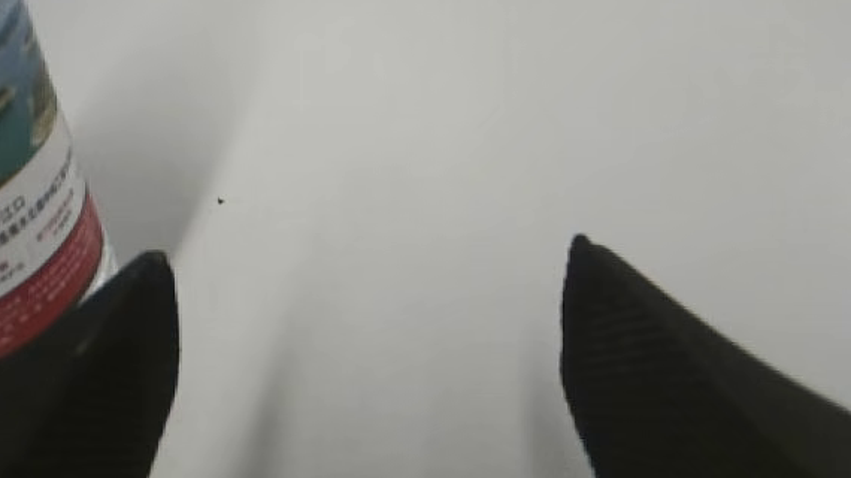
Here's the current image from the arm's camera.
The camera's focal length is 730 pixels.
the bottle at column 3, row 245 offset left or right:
left: 7.1 centimeters
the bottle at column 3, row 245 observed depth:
14.5 centimeters
